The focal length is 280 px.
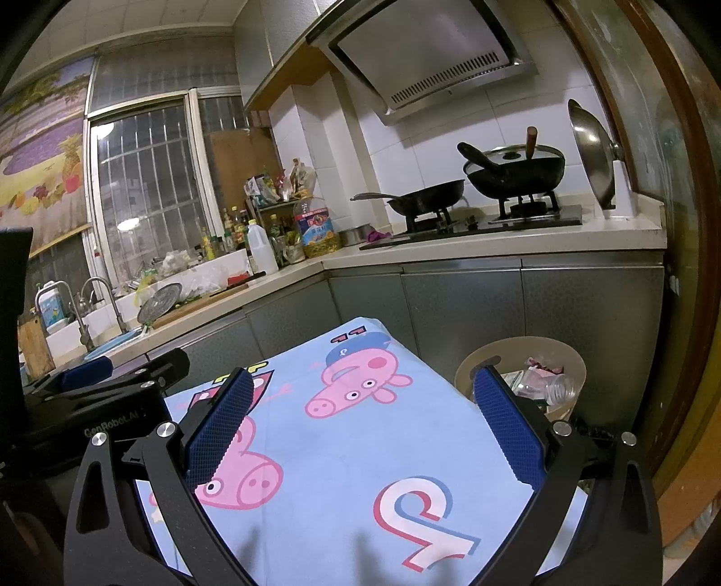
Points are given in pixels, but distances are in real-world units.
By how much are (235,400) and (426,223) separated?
3.230ft

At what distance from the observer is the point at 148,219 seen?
121.6 centimetres

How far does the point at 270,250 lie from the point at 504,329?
0.973 metres

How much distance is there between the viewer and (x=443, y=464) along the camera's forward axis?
0.777ft

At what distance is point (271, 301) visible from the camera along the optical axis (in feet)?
3.176

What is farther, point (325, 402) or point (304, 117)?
point (304, 117)

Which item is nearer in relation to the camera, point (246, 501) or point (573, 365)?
point (246, 501)

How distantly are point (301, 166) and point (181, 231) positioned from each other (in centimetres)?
80.9

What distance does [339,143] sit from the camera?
1361 mm

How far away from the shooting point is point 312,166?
1.357 m

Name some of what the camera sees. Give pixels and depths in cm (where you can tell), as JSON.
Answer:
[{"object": "black stove", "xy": [478, 226]}, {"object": "wok", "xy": [518, 174], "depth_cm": 57.3}, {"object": "frying pan", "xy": [428, 196], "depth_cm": 87.1}]

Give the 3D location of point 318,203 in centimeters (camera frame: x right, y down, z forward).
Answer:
(-21.9, -45.4, 132.1)

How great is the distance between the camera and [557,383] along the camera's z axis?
0.268 m

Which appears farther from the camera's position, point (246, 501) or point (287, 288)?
point (287, 288)

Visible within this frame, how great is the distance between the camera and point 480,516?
16.7 centimetres

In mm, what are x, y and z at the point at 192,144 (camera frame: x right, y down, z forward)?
(-1006, -888, 1232)

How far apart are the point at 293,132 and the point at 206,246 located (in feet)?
2.638

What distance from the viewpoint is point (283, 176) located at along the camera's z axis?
1432 mm
